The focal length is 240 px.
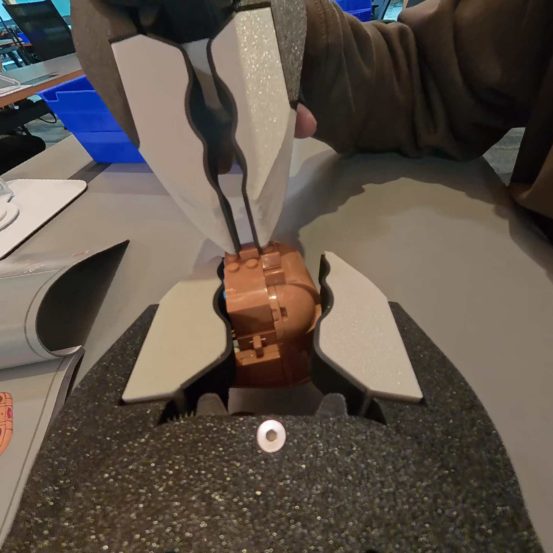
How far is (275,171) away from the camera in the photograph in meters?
0.095

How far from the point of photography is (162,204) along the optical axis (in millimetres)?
309

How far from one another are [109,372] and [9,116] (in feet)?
6.981

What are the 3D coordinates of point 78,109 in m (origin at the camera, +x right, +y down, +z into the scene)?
(-0.278, -0.234, 0.326)

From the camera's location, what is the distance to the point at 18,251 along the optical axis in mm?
267

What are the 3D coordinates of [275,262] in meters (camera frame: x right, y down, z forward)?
(-0.001, -0.006, 0.102)

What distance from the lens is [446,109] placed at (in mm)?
266

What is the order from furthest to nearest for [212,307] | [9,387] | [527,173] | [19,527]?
[527,173] > [9,387] > [212,307] > [19,527]

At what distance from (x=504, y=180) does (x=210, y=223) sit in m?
0.371

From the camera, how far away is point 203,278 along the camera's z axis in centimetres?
10.4

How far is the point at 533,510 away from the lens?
119 millimetres

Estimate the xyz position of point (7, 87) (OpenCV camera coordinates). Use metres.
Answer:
(-1.479, -1.039, 1.273)

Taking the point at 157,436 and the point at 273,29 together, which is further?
the point at 273,29

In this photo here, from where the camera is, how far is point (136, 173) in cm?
37.0

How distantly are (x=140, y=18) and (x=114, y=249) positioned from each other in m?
0.219

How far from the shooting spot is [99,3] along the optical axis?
0.296 feet

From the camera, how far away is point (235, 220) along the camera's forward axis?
0.278 m

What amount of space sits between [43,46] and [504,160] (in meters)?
3.409

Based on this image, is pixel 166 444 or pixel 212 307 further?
pixel 212 307

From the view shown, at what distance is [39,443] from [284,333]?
6.79 inches

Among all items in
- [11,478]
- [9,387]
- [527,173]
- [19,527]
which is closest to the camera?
[19,527]

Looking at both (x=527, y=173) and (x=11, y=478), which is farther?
(x=527, y=173)

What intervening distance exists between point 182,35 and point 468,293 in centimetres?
24.8
